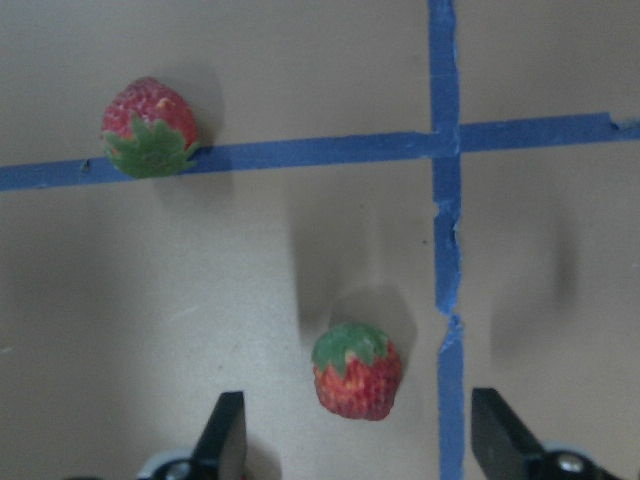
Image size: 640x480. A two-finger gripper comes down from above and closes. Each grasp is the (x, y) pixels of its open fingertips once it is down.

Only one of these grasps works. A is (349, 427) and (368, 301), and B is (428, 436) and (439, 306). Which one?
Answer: A

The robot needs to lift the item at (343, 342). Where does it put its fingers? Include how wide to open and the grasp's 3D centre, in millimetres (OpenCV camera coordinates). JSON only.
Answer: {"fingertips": [[284, 351], [431, 378]], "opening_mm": 56, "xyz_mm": [13, 46, 174]}

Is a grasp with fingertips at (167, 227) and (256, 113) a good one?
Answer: No

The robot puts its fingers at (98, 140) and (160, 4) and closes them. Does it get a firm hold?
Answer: No

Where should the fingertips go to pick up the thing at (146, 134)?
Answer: [[147, 209], [175, 55]]

